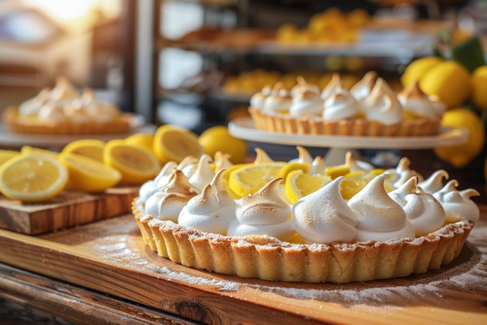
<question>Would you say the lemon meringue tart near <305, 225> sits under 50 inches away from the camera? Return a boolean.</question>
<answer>true</answer>
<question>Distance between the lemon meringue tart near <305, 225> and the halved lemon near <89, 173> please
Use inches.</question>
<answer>11 inches</answer>
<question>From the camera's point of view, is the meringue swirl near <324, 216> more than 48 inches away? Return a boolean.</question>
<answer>false</answer>
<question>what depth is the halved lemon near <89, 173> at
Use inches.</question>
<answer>32 inches</answer>
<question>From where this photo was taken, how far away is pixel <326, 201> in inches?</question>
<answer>24 inches</answer>
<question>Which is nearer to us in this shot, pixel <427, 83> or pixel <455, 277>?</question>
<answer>pixel <455, 277></answer>
